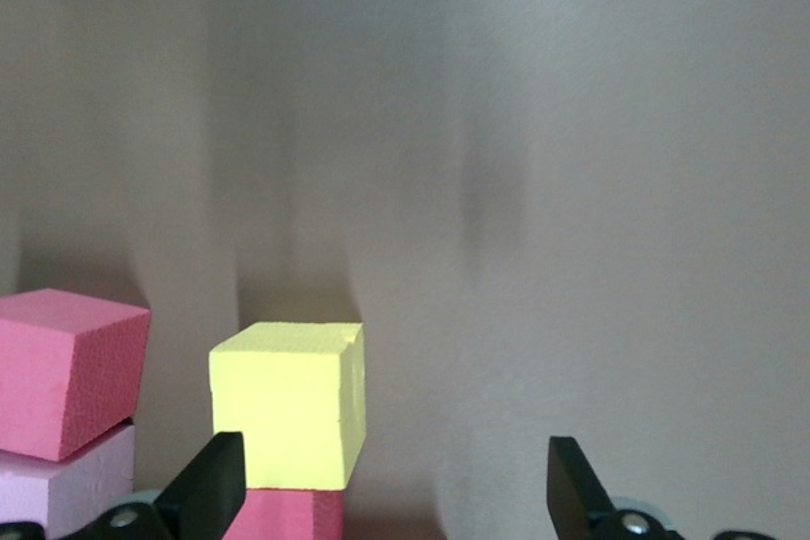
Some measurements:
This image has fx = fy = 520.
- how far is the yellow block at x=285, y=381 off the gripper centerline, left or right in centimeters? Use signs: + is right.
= -5.2
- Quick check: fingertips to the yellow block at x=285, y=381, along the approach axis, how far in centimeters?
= 5.7
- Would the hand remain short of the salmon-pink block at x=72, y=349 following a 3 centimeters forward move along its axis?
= Yes.
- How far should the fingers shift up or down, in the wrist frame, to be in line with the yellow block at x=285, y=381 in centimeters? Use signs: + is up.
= 0.9
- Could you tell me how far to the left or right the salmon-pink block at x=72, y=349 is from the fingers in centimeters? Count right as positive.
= -14.8
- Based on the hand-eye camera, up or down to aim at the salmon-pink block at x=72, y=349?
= up
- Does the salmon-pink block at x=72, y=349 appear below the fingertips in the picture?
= No.
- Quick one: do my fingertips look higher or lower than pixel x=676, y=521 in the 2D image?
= Higher.
